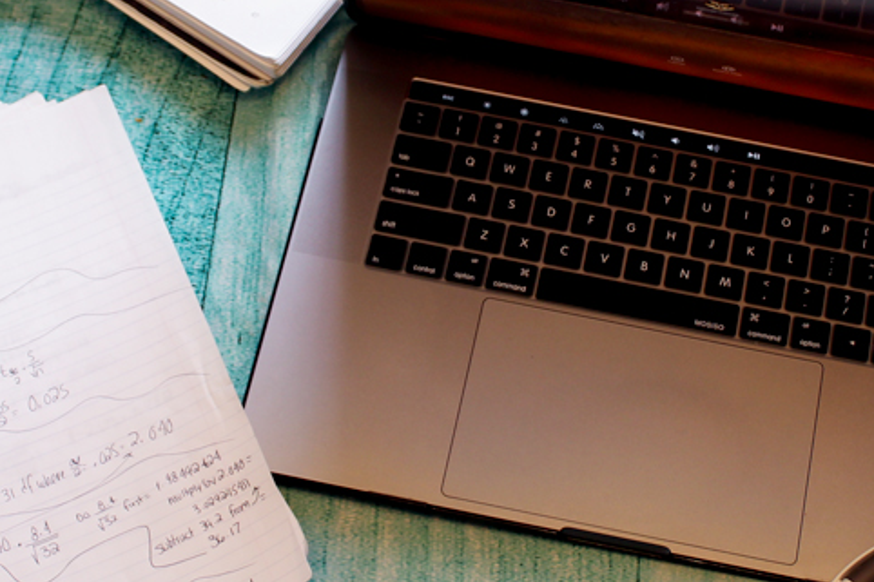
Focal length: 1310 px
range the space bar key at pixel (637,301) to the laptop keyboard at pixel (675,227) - 4.1 cm.
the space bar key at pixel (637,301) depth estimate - 60.2 cm.
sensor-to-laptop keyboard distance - 61.4 cm.
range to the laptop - 61.3 cm.
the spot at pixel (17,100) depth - 66.2 cm.
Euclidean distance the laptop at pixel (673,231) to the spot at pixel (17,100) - 33.6 cm.
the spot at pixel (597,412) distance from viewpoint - 58.8 cm.
